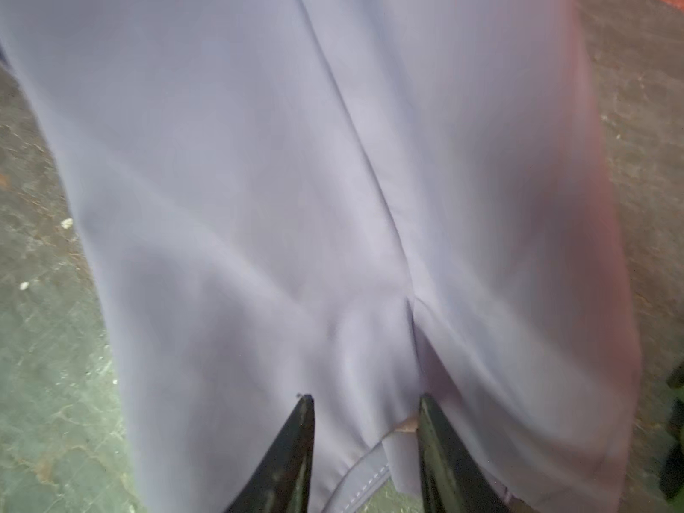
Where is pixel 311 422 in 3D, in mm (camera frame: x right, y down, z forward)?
(-9, 49, 93)

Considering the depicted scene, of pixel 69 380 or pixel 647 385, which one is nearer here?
pixel 647 385

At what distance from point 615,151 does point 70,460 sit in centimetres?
39.4

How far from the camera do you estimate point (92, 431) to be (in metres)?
0.17

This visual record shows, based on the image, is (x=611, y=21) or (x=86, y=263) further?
(x=611, y=21)

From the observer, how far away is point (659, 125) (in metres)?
0.20

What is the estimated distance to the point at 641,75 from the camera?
215 mm

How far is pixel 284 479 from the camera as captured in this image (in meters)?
0.07

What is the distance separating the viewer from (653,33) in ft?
0.74

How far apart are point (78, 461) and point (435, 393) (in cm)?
19.8

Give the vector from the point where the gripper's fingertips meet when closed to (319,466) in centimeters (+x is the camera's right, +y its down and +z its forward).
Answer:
(-1.9, 5.4, 5.9)

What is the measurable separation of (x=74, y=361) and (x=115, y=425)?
4.7 centimetres

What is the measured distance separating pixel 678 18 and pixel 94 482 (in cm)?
53.3

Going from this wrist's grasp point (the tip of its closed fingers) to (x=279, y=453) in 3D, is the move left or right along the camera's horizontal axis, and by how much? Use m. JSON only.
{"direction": "left", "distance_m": 0.022}

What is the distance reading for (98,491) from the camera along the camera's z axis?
0.17 meters

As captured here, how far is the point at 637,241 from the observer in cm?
17.7

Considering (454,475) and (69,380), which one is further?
(69,380)

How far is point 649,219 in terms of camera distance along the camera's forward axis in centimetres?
18.0

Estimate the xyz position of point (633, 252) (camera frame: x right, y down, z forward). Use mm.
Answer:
(191, -3, 175)

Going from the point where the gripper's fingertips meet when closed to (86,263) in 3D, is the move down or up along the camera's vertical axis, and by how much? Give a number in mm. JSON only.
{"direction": "up", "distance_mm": 45}

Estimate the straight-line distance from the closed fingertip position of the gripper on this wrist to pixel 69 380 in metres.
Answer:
0.19

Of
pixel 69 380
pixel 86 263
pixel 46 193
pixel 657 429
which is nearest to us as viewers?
pixel 657 429

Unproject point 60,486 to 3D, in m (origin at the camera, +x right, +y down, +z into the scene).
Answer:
(-0.150, 0.115, 0.168)

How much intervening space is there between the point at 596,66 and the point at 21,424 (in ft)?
1.51

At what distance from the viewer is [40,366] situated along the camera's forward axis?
0.19m

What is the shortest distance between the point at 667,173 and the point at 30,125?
0.49 m

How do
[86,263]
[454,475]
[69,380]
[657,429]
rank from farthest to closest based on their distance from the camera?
[86,263]
[69,380]
[657,429]
[454,475]
